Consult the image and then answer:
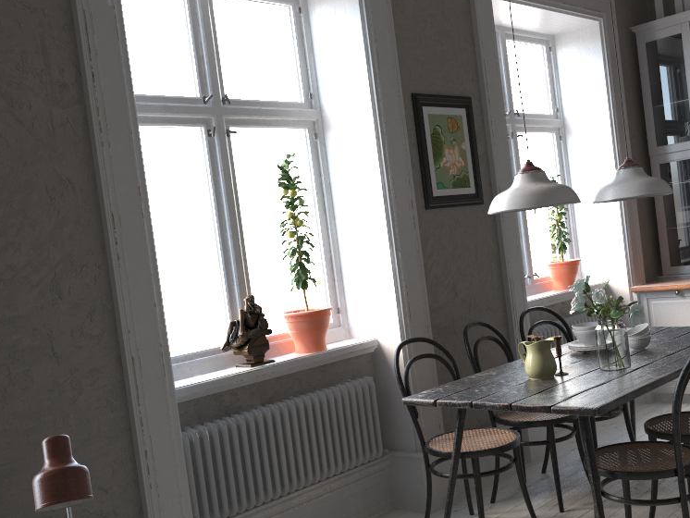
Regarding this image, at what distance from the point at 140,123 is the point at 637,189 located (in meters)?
2.31

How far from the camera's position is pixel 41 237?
2.87m

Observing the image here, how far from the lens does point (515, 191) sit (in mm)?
3290

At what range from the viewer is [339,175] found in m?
4.33

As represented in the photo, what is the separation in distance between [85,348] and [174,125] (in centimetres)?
125

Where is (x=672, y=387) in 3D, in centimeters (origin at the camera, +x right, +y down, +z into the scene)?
(231, 90, 574)

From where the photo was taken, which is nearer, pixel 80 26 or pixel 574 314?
pixel 80 26

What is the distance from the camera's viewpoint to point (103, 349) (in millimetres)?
2999

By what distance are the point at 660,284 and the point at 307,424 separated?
3140mm

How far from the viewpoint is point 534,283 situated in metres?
5.71

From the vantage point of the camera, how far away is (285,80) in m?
9.07

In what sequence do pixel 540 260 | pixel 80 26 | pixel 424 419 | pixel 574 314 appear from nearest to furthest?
pixel 80 26 < pixel 424 419 < pixel 574 314 < pixel 540 260

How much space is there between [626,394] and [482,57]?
8.04 feet

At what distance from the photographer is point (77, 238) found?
9.73 ft

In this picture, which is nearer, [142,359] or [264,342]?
[142,359]

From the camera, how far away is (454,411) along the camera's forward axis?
4.40m

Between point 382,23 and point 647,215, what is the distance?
305cm

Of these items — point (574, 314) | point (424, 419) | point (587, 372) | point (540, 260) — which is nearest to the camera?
point (587, 372)

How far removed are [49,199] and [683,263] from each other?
15.6 ft

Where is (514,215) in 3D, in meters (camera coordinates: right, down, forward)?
(1.01, -0.26, 4.89)

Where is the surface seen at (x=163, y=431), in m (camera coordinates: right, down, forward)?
(-0.69, 0.66, 3.11)

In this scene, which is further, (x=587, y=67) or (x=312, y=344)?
(x=587, y=67)

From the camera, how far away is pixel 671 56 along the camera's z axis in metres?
6.00
